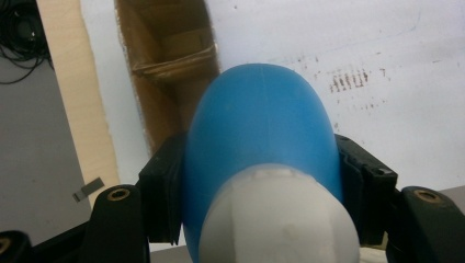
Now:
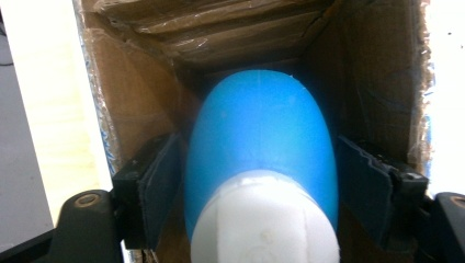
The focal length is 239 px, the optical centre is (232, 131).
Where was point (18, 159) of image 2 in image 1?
[19, 165]
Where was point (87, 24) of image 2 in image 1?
[131, 74]
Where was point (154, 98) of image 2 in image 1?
[150, 96]
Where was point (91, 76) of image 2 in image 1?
[133, 89]
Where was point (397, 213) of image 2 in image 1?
on the gripper
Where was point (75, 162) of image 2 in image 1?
[98, 141]
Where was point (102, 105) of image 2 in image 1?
[136, 97]
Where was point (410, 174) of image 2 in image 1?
on the gripper
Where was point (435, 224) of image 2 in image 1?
on the gripper
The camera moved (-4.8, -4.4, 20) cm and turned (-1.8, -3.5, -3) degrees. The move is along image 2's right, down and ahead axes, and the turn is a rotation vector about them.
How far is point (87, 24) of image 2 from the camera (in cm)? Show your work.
Match in image 1: (131, 74)
Lens distortion: small
Corrected for the turn = (131, 74) rotated by (1.8, 3.5, 3) degrees = (150, 63)
Parallax in x = 150 − 87 = 63 px
Pixels from centre = 150 − 232 = -82 px
Depth = (focal length × move right − pixels from centre × move ahead) ÷ parallax = (239 × (-4.8) − (-82) × 20) ÷ 63 = (-1147.2 − (-1640)) ÷ 63 = 492.8 ÷ 63 = 7.8 cm
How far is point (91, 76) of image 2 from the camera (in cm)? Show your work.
Match in image 1: (133, 89)
Lens distortion: small
Corrected for the turn = (133, 89) rotated by (1.8, 3.5, 3) degrees = (152, 78)
Parallax in x = 152 − 91 = 61 px
Pixels from centre = 152 − 232 = -80 px
Depth = (focal length × move right − pixels from centre × move ahead) ÷ parallax = (239 × (-4.8) − (-80) × 20) ÷ 61 = (-1147.2 − (-1600)) ÷ 61 = 452.8 ÷ 61 = 7.4 cm
